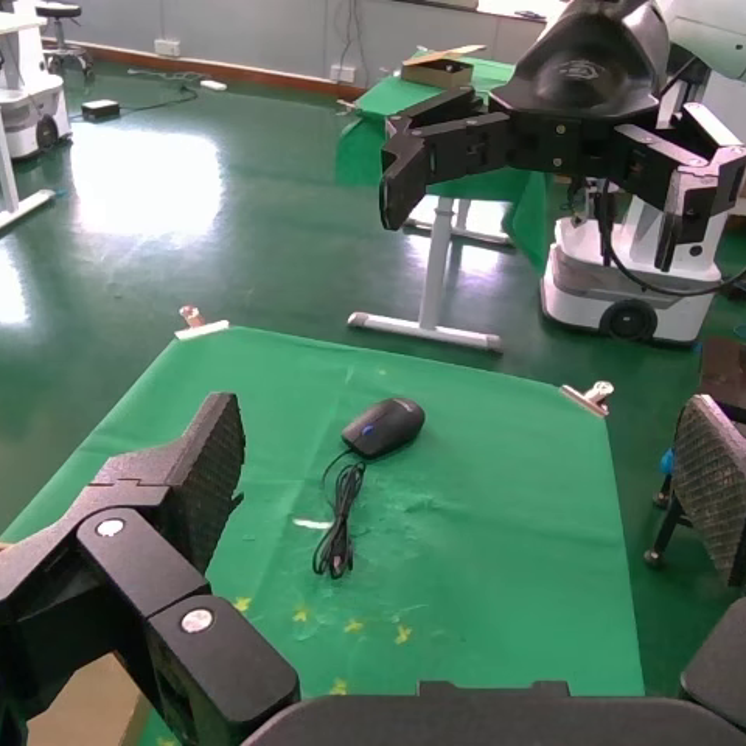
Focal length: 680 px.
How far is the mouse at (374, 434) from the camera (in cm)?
80.1
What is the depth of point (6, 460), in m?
1.540
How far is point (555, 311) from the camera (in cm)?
236.9
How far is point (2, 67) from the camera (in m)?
2.811
